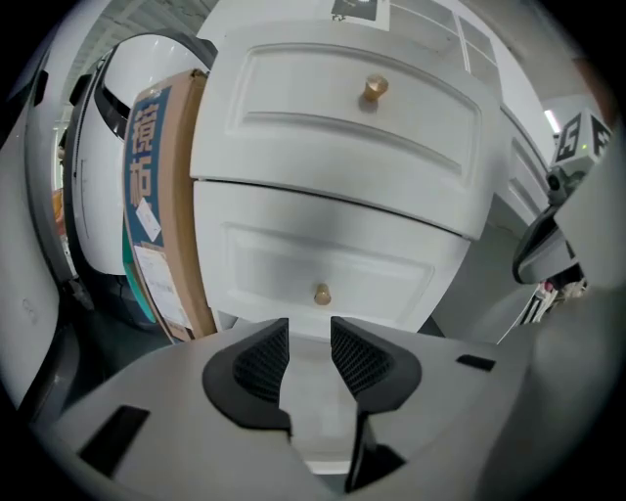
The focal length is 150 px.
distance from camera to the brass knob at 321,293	16.9 cm
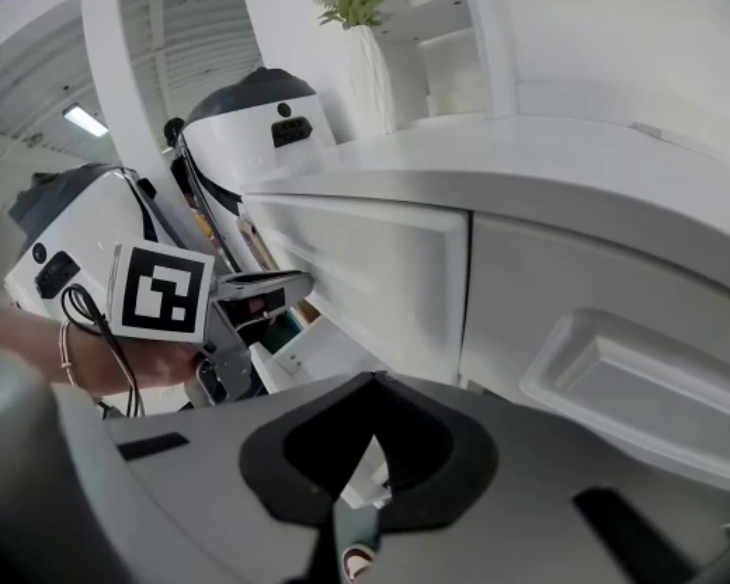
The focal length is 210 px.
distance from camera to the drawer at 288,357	49.5 cm
